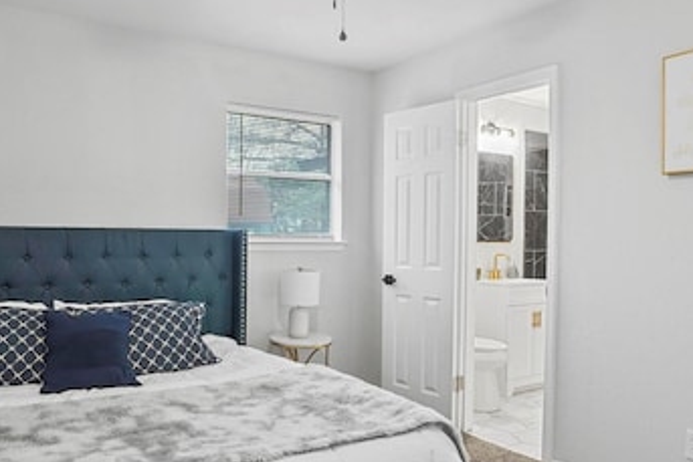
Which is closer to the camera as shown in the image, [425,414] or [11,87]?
[425,414]

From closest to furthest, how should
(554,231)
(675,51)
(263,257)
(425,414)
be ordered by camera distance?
1. (425,414)
2. (675,51)
3. (554,231)
4. (263,257)

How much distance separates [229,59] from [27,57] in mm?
1220

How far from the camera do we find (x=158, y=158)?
149 inches

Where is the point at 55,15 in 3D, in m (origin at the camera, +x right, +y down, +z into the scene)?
(-1.63, -1.21, 3.44)

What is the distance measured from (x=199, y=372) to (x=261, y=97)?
2.05m

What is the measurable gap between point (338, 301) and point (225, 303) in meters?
0.99

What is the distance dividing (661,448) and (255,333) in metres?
2.41

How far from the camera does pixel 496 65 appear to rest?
12.3 feet

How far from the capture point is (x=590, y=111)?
3.27 m

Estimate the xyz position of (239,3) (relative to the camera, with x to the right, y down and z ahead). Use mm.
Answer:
(-573, -1207, 3319)

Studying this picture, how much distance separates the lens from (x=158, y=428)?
6.44ft

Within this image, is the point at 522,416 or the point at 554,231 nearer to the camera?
the point at 554,231

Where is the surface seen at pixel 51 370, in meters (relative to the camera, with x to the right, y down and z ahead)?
(-1.23, 0.58, 2.53)

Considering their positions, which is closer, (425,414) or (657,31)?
(425,414)

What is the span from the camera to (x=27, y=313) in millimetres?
2776

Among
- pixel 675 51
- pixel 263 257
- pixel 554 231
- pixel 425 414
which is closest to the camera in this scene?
pixel 425 414

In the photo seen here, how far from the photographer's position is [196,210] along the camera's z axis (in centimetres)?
392

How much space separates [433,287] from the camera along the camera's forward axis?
4063mm

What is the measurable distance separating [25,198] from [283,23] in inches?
69.2

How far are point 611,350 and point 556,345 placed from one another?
30 cm

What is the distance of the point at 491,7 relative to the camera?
3.44 m

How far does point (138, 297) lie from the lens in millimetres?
3564
